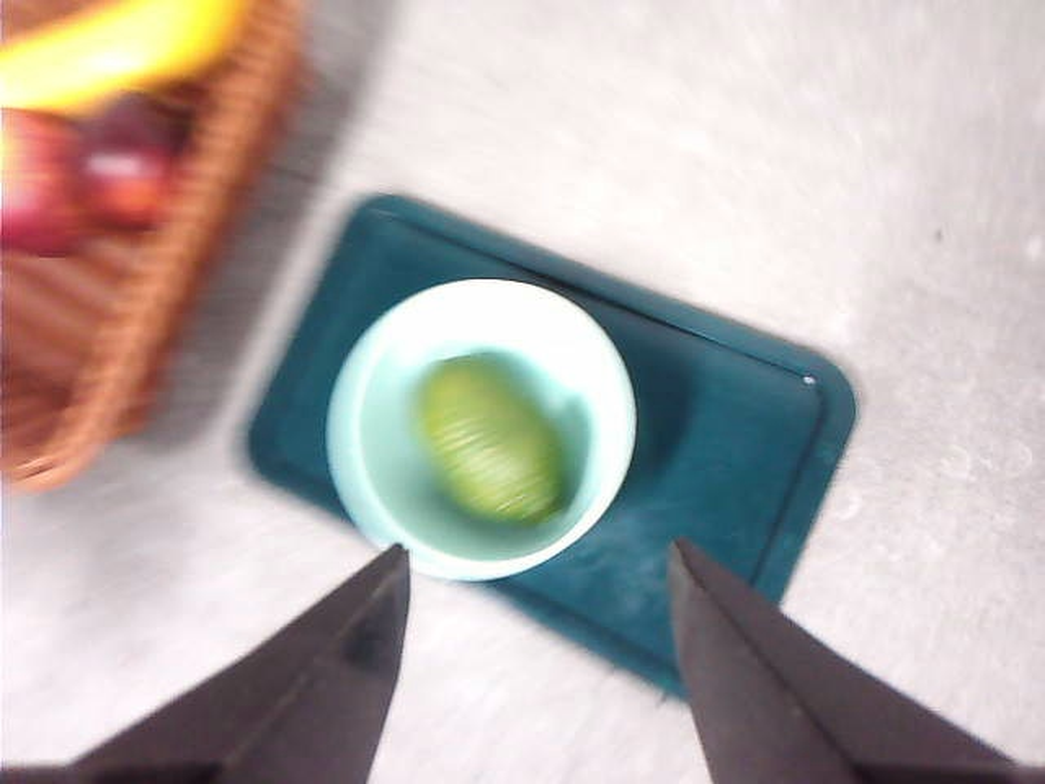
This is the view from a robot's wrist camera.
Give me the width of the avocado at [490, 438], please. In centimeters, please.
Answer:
5.3cm
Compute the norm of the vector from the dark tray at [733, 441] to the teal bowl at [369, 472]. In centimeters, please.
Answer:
16.0cm
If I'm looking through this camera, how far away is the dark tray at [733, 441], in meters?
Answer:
0.329m
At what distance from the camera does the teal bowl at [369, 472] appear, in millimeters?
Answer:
309mm
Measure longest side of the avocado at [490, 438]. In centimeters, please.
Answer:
7.5cm
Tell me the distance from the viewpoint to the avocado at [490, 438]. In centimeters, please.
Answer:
29.8cm
